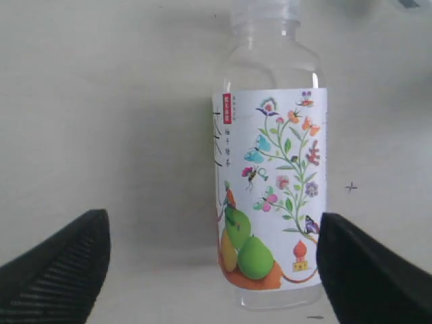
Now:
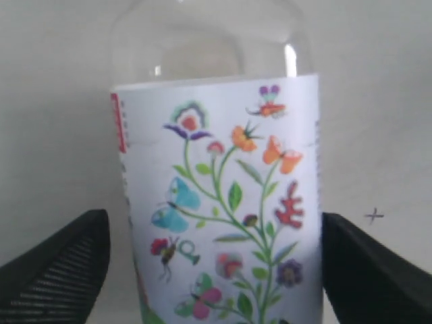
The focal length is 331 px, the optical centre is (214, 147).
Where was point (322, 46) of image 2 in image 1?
[321, 76]
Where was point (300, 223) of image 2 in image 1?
[317, 162]
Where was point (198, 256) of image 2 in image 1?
[267, 177]
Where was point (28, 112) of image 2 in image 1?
[144, 107]
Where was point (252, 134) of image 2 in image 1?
[297, 114]
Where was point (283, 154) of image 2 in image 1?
[311, 125]
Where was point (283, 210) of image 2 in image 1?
[310, 155]
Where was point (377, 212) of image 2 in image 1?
[353, 185]
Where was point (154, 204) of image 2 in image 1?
[247, 148]
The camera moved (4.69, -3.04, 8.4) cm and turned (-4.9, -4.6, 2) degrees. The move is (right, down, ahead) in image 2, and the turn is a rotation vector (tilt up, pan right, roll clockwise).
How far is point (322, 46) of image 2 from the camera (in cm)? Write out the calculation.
Match in image 1: (321, 76)
Lens distortion: small
Corrected for the turn = (321, 76) rotated by (4.9, 4.6, -2) degrees = (351, 39)
Shift in x = 351 - 322 = 29 px
Pixels from centre = 351 - 214 = 137 px
Depth = (focal length · move right - pixels from centre · move ahead) / shift = (331 · 4.69 - 137 · 8.4) / 29 = (1552.39 - 1150.8) / 29 = 401.59 / 29 = 13.8 cm
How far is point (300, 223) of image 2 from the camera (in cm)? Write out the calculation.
Match in image 1: (317, 162)
Lens distortion: small
Corrected for the turn = (317, 162) rotated by (4.9, 4.6, -2) degrees = (347, 130)
Shift in y = 130 - 223 = -93 px
Pixels from centre = 130 - 147 = -17 px
Depth = (focal length · move down - pixels from centre · move ahead) / shift = (331 · (-3.04) - (-17) · 8.4) / (-93) = (-1006.24 - (-142.8)) / (-93) = -863.44 / (-93) = 9.3 cm
